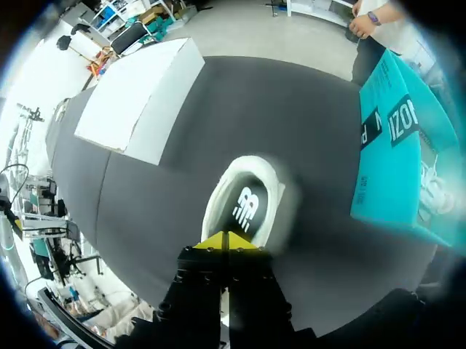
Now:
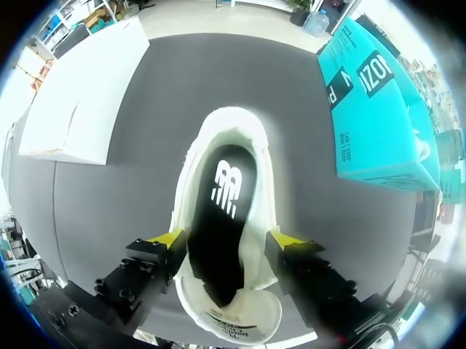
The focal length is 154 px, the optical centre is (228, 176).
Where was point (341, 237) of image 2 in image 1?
[340, 271]
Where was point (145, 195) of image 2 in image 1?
[187, 197]
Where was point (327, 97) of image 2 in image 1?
[360, 136]
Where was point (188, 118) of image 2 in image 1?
[231, 142]
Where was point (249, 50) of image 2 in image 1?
[293, 80]
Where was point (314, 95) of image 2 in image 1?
[348, 133]
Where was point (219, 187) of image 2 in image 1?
[240, 207]
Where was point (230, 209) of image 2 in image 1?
[244, 225]
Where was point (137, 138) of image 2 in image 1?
[188, 150]
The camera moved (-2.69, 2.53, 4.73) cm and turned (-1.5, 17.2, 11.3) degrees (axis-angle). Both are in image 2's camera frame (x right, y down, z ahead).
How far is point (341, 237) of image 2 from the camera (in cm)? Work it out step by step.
Match in image 1: (340, 271)
Lens distortion: too large to triangulate
Estimated depth ≈ 20.3 cm
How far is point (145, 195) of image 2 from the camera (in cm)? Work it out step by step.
Match in image 1: (187, 197)
Lens distortion: too large to triangulate
Estimated depth ≈ 19.7 cm
